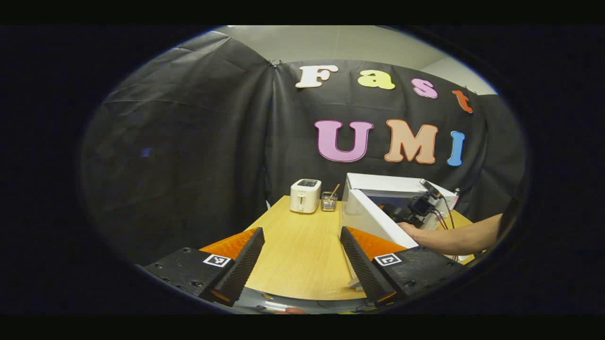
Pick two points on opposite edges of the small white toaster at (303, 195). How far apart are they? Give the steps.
True size ≈ 13.4 cm
Edge pixels: (290, 195), (319, 196)
Size in pixels = √((319 - 290)² + (196 - 195)²) = 29 px
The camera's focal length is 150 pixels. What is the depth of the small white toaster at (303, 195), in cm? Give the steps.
Depth = focal length · true size / size in pixels = 150 · 13.4 / 29 = 69.3 cm
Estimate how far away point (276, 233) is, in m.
0.526
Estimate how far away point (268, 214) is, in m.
0.684
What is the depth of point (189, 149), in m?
0.447
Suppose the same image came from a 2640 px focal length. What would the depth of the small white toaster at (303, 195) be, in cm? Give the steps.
Depth = focal length · true size / size in pixels = 2640 · 13.4 / 29 = 1219.9 cm
